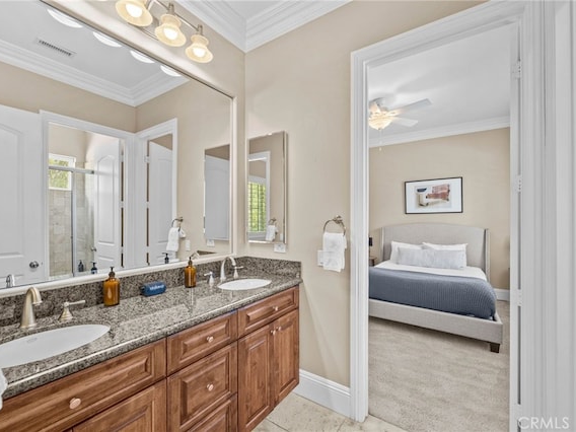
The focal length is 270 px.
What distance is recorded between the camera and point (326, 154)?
1992mm

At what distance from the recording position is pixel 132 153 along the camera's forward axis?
1.66 meters

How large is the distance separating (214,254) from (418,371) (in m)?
2.02

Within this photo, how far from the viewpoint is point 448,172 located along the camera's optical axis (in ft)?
15.7

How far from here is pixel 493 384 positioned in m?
2.24

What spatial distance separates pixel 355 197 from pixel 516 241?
85cm

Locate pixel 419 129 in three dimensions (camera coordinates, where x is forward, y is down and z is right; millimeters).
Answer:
(4848, -1506, 2273)

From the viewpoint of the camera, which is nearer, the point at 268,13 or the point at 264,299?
the point at 264,299

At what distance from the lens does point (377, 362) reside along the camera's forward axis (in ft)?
8.42

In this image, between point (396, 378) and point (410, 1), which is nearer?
point (410, 1)

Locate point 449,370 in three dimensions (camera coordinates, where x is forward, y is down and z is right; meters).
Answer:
(2.43, 1.35, 1.40)

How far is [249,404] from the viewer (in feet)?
5.21

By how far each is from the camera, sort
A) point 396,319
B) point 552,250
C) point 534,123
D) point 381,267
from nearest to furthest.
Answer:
1. point 552,250
2. point 534,123
3. point 396,319
4. point 381,267

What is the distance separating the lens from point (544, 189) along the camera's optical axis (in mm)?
1059

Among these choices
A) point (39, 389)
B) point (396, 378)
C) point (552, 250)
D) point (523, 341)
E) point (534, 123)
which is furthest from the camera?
point (396, 378)

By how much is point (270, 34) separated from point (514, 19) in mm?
1605

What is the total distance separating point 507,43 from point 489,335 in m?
2.68

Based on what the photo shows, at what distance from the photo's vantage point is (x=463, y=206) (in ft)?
15.3

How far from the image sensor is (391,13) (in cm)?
175

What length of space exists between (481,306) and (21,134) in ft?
12.5

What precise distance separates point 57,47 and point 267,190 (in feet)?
4.89

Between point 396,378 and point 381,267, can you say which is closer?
point 396,378

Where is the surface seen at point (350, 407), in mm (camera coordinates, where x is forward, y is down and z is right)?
(1860, 1287, 416)
